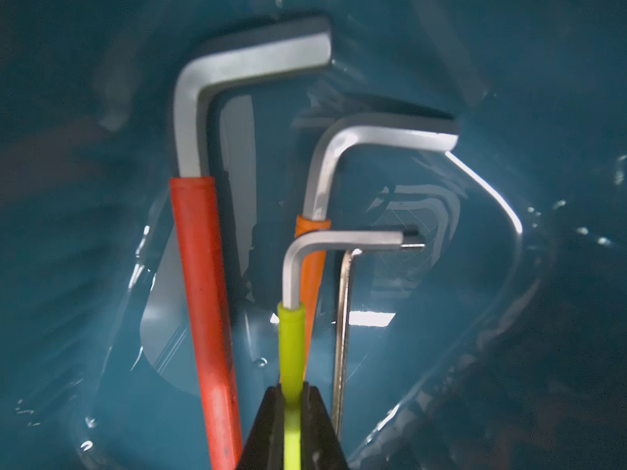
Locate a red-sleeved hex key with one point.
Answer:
(202, 285)

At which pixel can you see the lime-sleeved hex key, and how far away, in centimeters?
(292, 338), 7.9 centimeters

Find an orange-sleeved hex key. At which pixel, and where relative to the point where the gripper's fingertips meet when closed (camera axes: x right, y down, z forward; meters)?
(312,276), offset (0.005, -0.039, -0.002)

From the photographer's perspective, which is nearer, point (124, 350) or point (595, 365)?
point (595, 365)

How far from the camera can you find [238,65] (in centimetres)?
6.9

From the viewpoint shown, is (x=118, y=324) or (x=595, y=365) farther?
(x=118, y=324)

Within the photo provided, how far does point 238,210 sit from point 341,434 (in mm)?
112

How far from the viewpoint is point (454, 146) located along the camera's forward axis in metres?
0.08

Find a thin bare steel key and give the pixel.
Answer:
[343,325]

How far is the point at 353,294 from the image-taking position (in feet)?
0.34

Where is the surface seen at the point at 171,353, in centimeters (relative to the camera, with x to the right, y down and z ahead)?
(-6.5, 5.1, 11.5)

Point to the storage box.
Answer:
[51, 244]

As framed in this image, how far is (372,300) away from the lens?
105 mm

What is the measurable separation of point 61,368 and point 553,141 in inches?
7.38

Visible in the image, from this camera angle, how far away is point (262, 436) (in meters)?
0.06

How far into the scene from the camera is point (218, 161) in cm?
8.7

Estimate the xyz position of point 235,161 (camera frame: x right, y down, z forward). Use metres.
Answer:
(-0.026, -0.023, 0.088)

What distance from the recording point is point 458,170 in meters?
0.09

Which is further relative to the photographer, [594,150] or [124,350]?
[124,350]

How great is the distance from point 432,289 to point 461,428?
0.05 metres

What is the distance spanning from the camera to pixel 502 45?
0.07 metres

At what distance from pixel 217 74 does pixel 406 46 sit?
5.0cm
